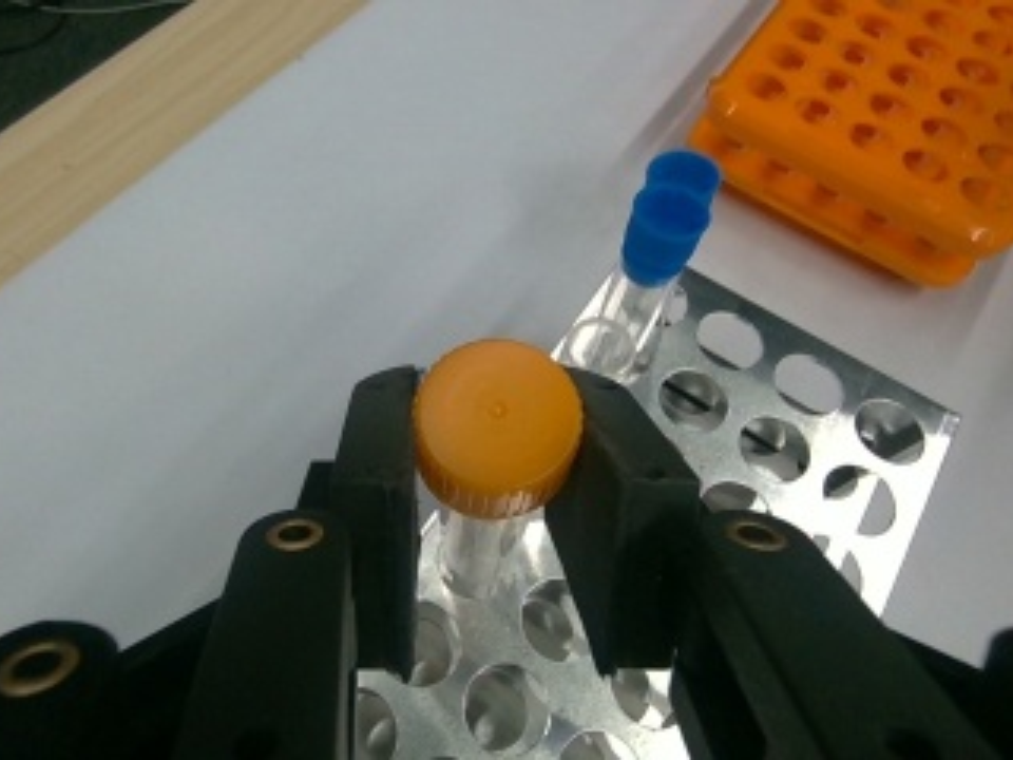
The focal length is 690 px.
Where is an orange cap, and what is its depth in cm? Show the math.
Location: (498, 419)
Opposite edges: (497, 340), (497, 517)
Apparent size = 517 - 340 = 177 px
Physical size ≈ 2.4 cm
Depth = focal length * physical size / apparent size = 690 * 2.4 / 177 = 9.4 cm
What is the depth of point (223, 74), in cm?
37.0
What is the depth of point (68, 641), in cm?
6.0
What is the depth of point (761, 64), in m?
0.281
